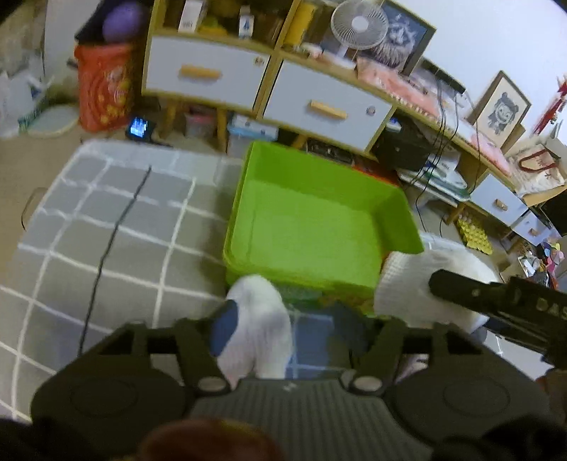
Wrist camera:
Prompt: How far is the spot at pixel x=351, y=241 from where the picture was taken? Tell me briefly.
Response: 383 mm, roughly.

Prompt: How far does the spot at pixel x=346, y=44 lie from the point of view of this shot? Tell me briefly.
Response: Somewhere near 687 mm.

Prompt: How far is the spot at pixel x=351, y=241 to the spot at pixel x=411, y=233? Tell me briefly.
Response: Close to 91 mm.

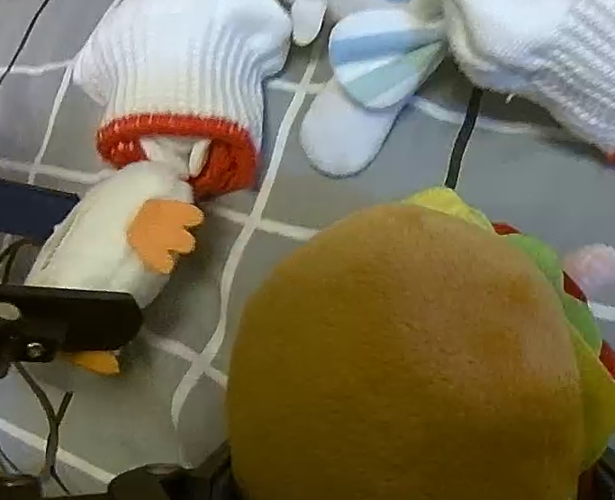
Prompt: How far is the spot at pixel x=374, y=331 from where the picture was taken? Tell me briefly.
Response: 94 mm, roughly.

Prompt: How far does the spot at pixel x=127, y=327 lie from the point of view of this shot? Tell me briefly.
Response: Somewhere near 186 mm.

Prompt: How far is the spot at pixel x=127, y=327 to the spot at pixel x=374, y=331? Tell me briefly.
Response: Close to 111 mm.

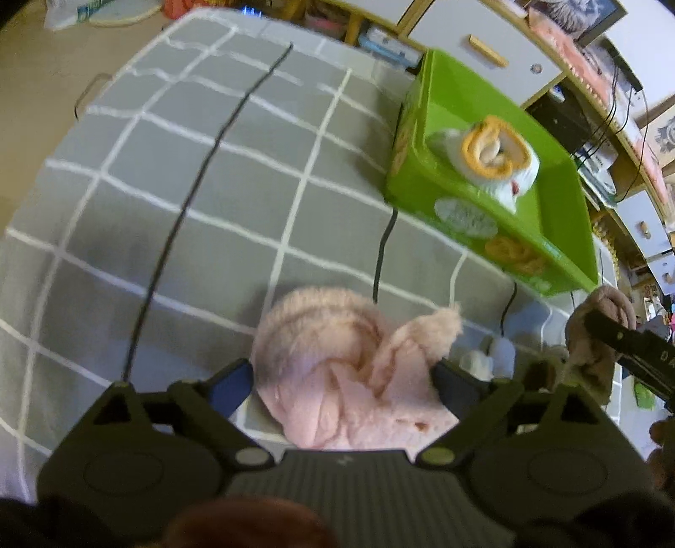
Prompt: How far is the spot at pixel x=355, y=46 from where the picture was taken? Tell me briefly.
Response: 672 mm, roughly.

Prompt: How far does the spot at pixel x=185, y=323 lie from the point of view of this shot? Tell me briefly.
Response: Somewhere near 163 mm.

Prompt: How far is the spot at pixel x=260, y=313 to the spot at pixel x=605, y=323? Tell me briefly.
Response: Close to 238 mm.

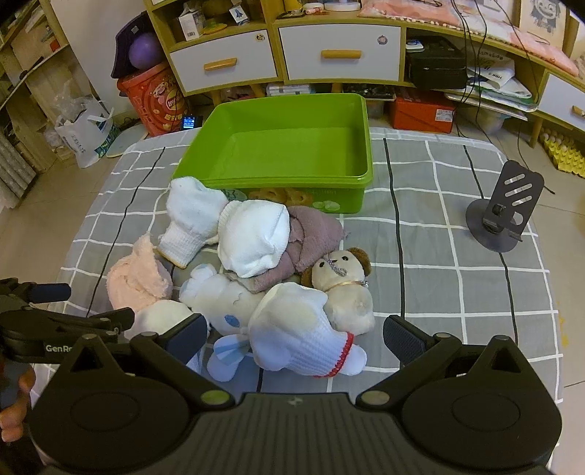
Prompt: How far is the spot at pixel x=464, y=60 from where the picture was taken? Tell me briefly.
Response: 548 mm, roughly.

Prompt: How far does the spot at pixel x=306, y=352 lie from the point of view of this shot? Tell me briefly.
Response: Somewhere near 205 mm.

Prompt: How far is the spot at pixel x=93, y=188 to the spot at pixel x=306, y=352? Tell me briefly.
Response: Close to 1376 mm.

